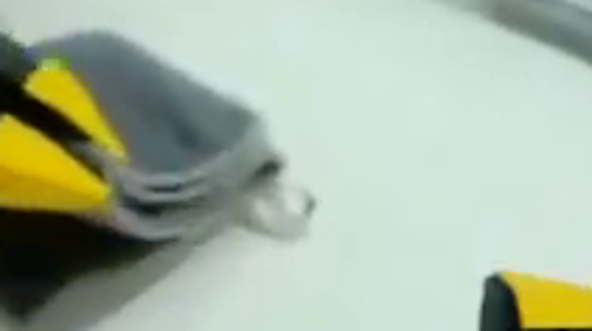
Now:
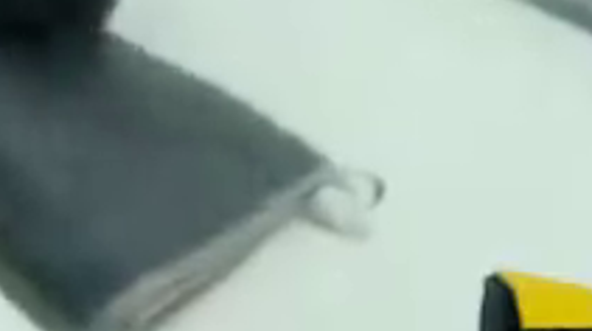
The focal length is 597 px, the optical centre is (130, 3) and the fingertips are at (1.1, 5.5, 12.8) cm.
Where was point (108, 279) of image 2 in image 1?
[54, 274]
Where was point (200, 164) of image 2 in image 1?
[154, 166]
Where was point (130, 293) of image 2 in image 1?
[74, 287]
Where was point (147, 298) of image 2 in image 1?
[90, 293]
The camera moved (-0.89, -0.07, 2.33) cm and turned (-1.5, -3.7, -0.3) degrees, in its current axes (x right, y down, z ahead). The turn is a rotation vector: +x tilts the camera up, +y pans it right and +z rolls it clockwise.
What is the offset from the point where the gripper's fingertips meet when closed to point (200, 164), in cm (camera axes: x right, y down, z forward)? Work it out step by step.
Match in image 1: (154, 166)
Lens distortion: too large to triangulate
Depth by eye ≈ 27.9 cm
Right of the camera ≈ 3.4 cm
Down from the camera ≈ 7.8 cm
Offset = (right, down, depth) − fingertips = (3.4, 7.8, 27.9) − (1.1, 5.5, 12.8) = (2.3, 2.3, 15.1) cm
Between the fingers? no
